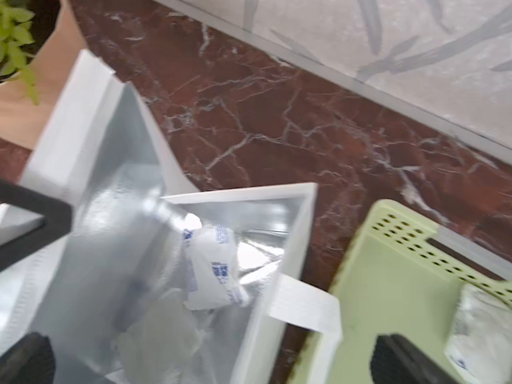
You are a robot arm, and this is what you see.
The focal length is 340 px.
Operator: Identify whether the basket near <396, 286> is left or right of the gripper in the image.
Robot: Looks like right.
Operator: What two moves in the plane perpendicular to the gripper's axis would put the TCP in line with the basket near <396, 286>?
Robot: It's 22.1 centimetres right and 23.1 centimetres down in the gripper's frame.
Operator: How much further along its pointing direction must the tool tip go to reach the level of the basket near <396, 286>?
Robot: 24.2 centimetres in the pointing direction.
